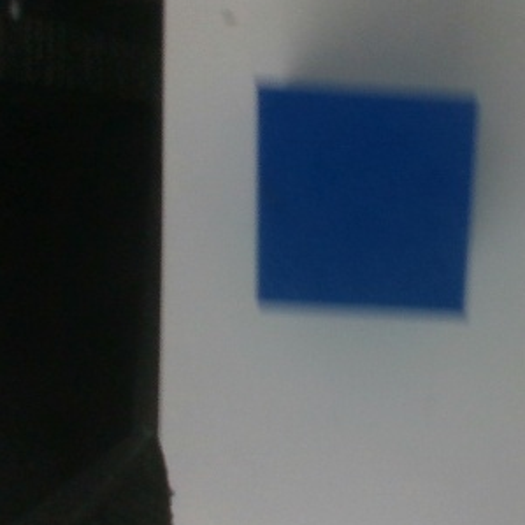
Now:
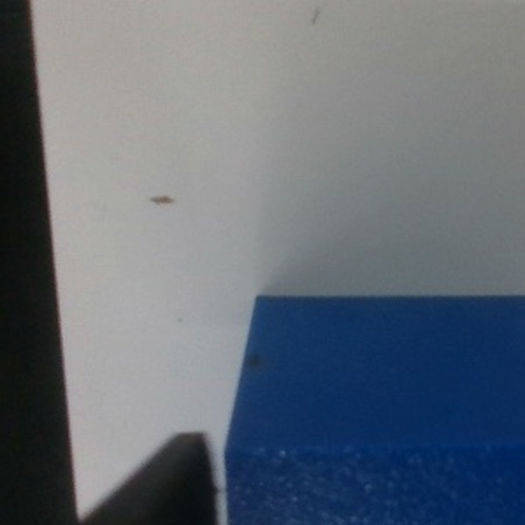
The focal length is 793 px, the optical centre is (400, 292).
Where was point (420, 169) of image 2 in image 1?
[401, 57]
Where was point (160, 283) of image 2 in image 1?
[238, 122]
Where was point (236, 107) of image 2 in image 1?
[291, 14]
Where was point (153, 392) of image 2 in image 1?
[228, 195]
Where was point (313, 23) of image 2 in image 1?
out of view
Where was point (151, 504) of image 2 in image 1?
on the gripper
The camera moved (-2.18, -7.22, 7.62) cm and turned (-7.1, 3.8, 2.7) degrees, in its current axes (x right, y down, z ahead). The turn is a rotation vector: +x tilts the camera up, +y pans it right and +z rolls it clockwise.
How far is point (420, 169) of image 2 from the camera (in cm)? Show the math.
In image 1: (401, 57)
Lens distortion: small
With the camera's turn undone = (401, 57) rotated by (7.1, -3.8, -2.7) degrees = (333, -54)
Disparity in y = -54 − 169 = -223 px
Pixels from centre = -54 − 292 = -346 px
Depth = (focal length × move down − pixels from centre × move ahead) / disparity = (793 × (-7.22) − (-346) × 7.62) / (-223) = (-5725.46 − (-2636.52)) / (-223) = -3088.94 / (-223) = 13.9 cm
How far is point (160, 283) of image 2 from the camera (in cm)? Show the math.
In image 1: (238, 122)
Lens distortion: small
With the camera's turn undone = (238, 122) rotated by (7.1, -3.8, -2.7) degrees = (165, 22)
Disparity in y = 22 − 283 = -261 px
Pixels from centre = 22 − 292 = -270 px
Depth = (focal length × move down − pixels from centre × move ahead) / disparity = (793 × (-7.22) − (-270) × 7.62) / (-261) = (-5725.46 − (-2057.4)) / (-261) = -3668.06 / (-261) = 14.1 cm
